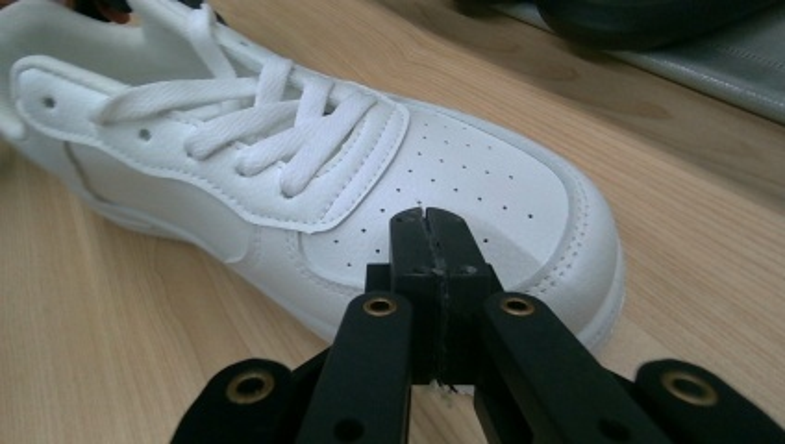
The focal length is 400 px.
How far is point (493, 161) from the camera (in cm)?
13.4
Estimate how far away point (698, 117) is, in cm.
18.1
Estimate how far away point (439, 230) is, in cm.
9.6
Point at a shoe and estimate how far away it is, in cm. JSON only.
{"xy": [263, 165], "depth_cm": 13.1}
